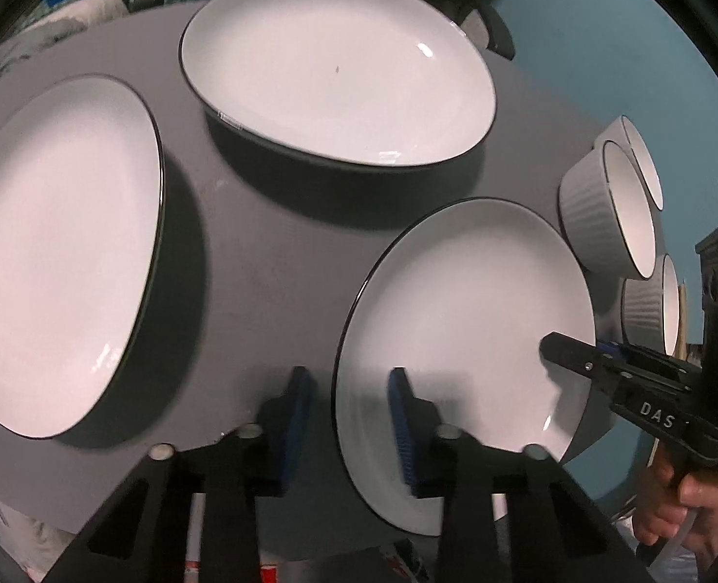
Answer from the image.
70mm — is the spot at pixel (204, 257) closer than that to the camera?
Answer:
no
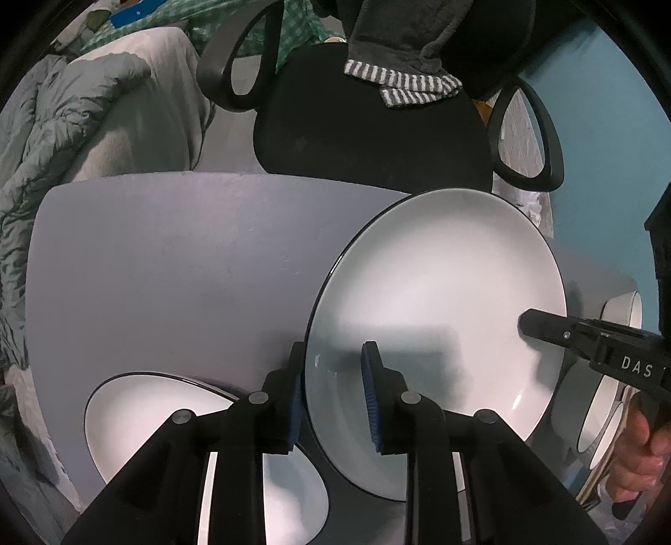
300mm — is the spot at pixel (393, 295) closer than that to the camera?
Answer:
yes
